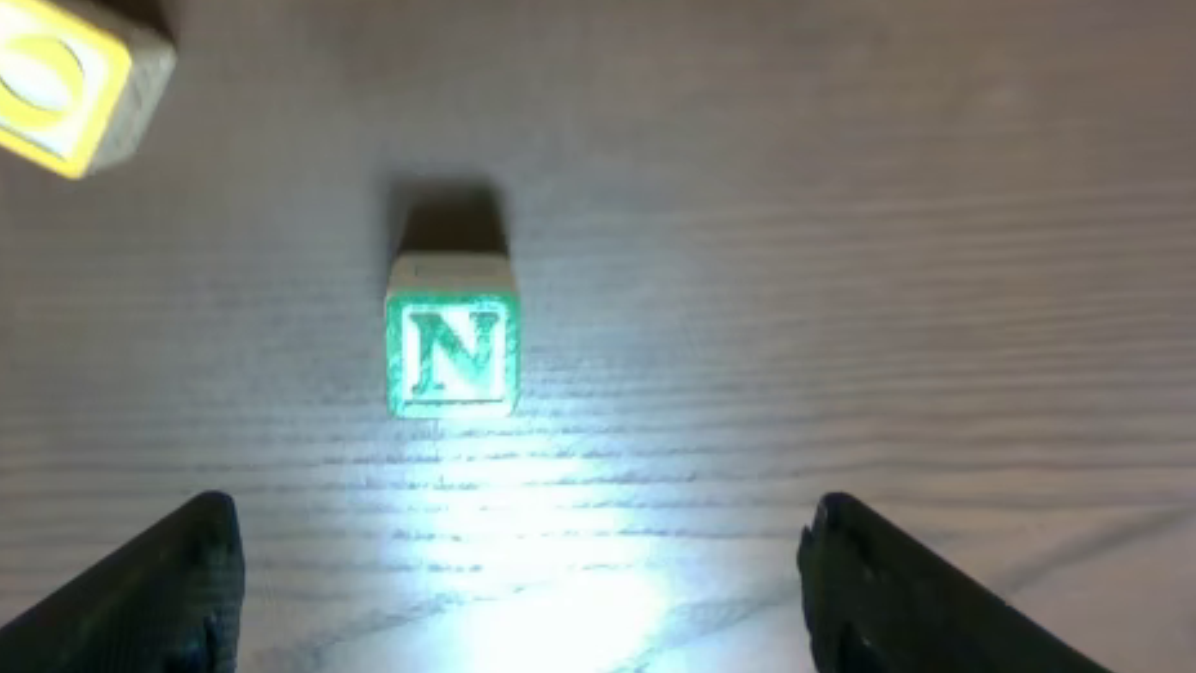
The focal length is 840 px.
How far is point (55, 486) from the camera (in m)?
0.22
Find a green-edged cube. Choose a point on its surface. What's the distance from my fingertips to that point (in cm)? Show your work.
Where the fingertips would meet: pixel (508, 542), depth ≈ 9.5 cm
Green-edged cube: pixel (449, 300), depth ≈ 18.4 cm
Ahead = object depth - fingertip depth = 18.4 - 9.5 = 8.9 cm
Right of the fingertips ≈ -1.4 cm
Down from the fingertips ≈ -2.2 cm
Straight-line distance = √(ahead² + right² + down²) = √(8.9² + (-1.4)² + (-2.2)²) = 9.3 cm
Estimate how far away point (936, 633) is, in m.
0.07
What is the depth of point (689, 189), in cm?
21.4
